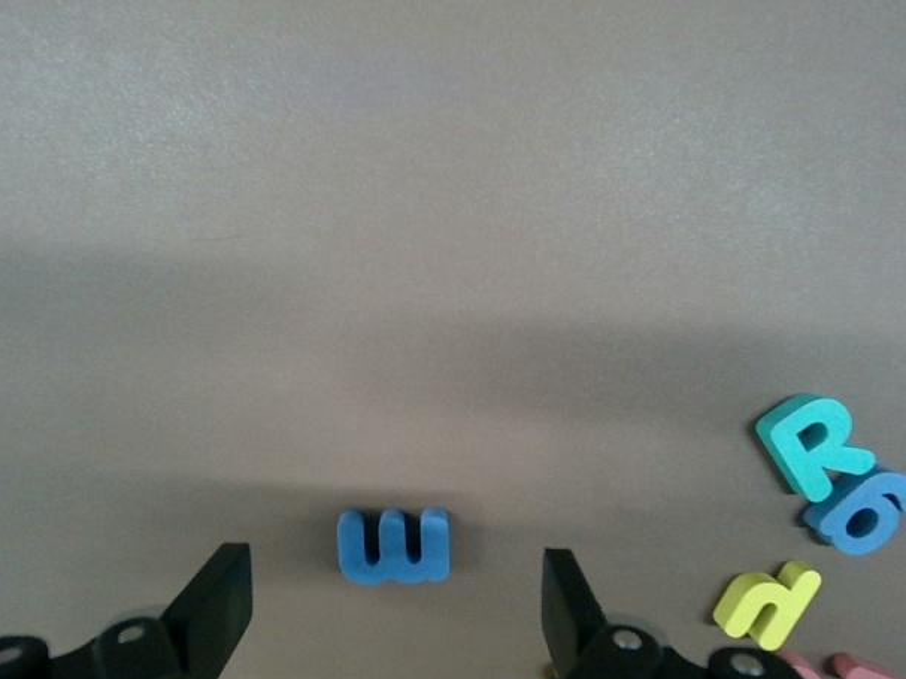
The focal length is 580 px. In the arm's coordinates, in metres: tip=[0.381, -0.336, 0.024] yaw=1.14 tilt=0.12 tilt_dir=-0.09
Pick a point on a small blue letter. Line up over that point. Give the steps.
Small blue letter: pixel (393, 546)
Spot straight below the gripper: (398, 538)
Offset right in the picture ~ -0.002 m
Offset up in the picture ~ -0.003 m
Picture right, in the arm's axes = (cos(yaw), sin(yaw)) = (cos(1.14), sin(1.14)) = (0.418, 0.909)
Picture up, in the arm's axes = (-sin(yaw), cos(yaw)) = (-0.909, 0.418)
Move = offset right * picture right + offset up * picture up = -0.002 * (0.418, 0.909) + (-0.003) * (-0.909, 0.418) = (0.002, -0.003) m
New position = tip + move = (0.381, -0.336) + (0.002, -0.003) = (0.383, -0.339) m
Length of the move = sqrt(0.002**2 + (-0.003)**2) = 0.004 m
Lined up to begin with (within 0.02 m)? 0.004 < 0.02, so yes
